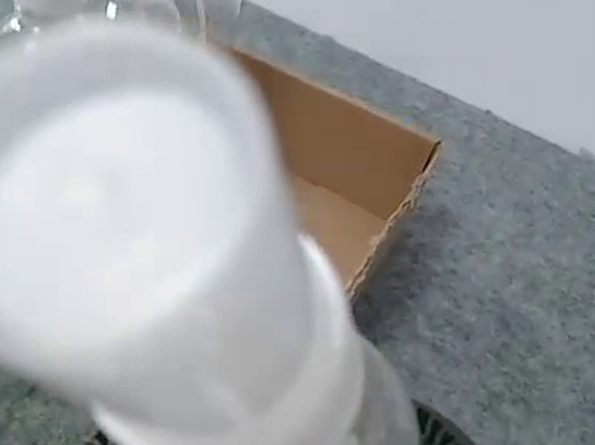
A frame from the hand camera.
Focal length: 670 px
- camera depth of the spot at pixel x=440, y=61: 21 inches
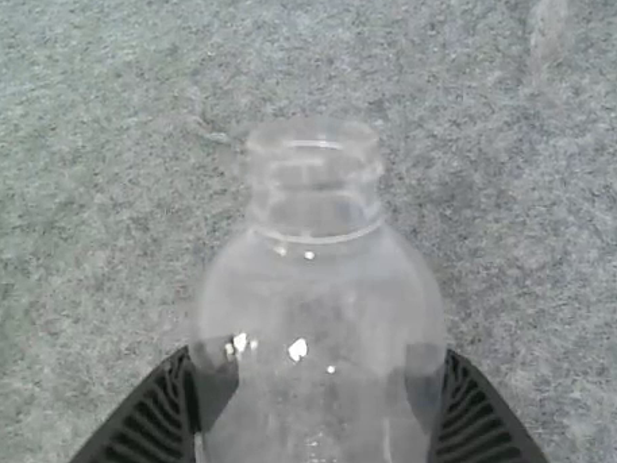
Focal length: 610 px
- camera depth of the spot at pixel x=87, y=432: 10 inches
